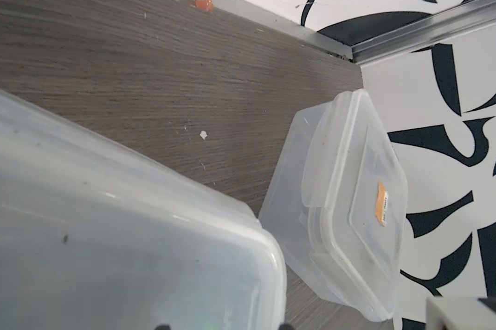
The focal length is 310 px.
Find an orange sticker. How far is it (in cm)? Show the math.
Pixel: (381, 189)
Edges: (380, 223), (383, 184)
Apparent size = √((383 − 380)² + (223 − 184)²) = 39 px
Actual size ≈ 3.9 cm
Distance = focal length × actual size / apparent size = 310 × 3.9 / 39 = 31.0 cm
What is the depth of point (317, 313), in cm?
36.5
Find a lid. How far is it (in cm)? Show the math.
Pixel: (353, 175)
Edges: (342, 297), (366, 92)
Apparent size = √((366 − 342)² + (297 − 92)²) = 206 px
Actual size ≈ 19.3 cm
Distance = focal length × actual size / apparent size = 310 × 19.3 / 206 = 29.0 cm
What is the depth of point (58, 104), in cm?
18.7
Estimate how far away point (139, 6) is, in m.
0.24
